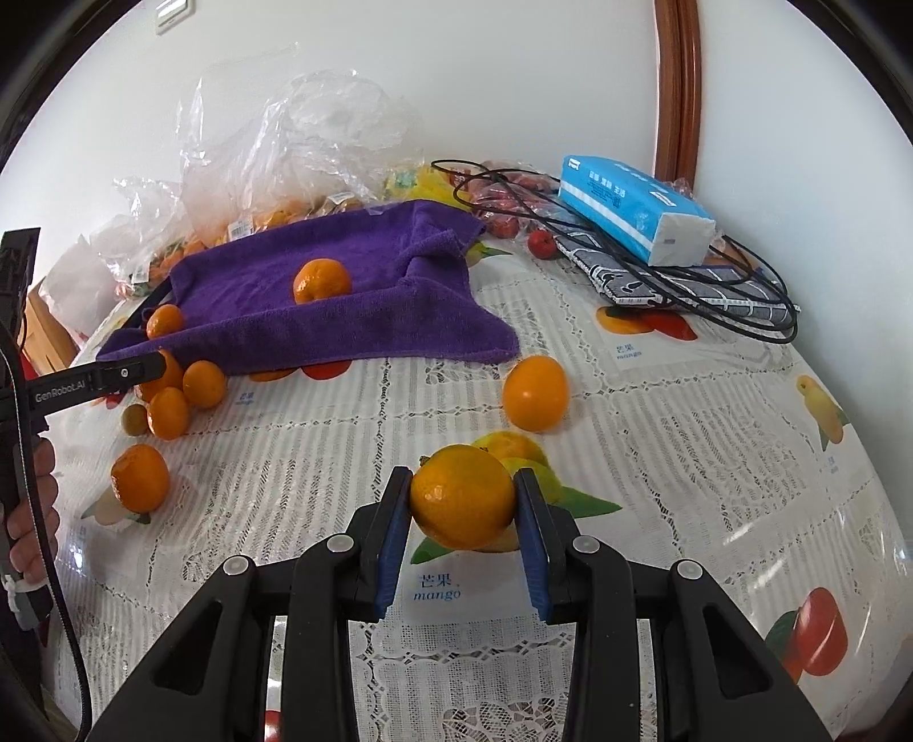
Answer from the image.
Quick one: the yellow-orange citrus at (464, 504) or the towel at (380, 319), which is farther out from the camera?
=> The towel
How far into the scene is the blue tissue pack at (634, 209), counting from the camera?
=> Approximately 24.9 cm
Verify: width of the yellow-orange citrus at (464, 504) > 1.4 cm? Yes or no?
=> Yes
